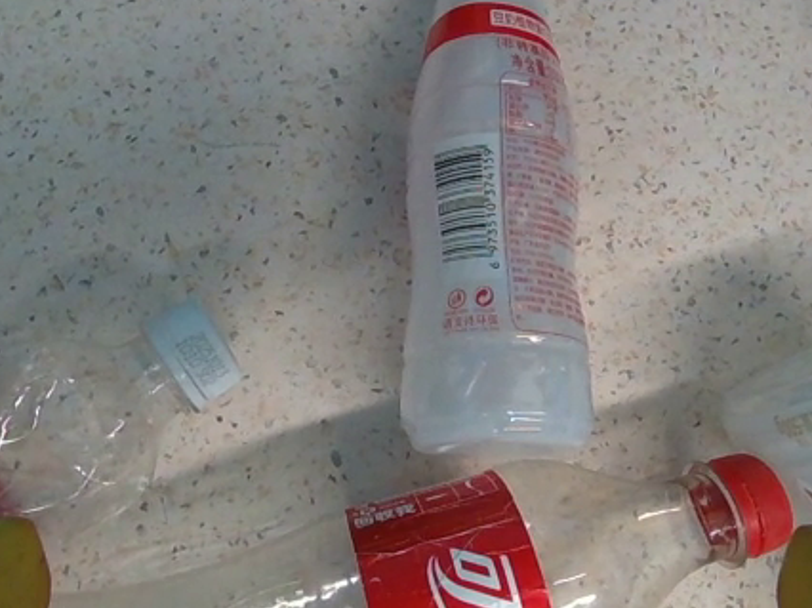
[request] Which horizontal direction in the camera image points from the white-capped crushed bottle at (77, 416) toward the red-labelled bottle at (439, 607): right or left?
Options: left | right
[reply] right
[request] After mirroring the image horizontally, which of the two has the larger x coordinate, the white-capped crushed bottle at (77, 416) or the white-bodied bottle at (492, 216)?
Options: the white-capped crushed bottle | the white-bodied bottle
[reply] the white-capped crushed bottle
[request] Moving your eyes upward from the bottom of the picture, which do you hit first: the white-bodied bottle at (492, 216) or the white-capped crushed bottle at (77, 416)?
Options: the white-bodied bottle | the white-capped crushed bottle
[reply] the white-capped crushed bottle
[request] Viewed upside down, would the white-bodied bottle at (492, 216) look lower in the photo than the red-labelled bottle at (439, 607)?
Options: yes | no
[reply] yes
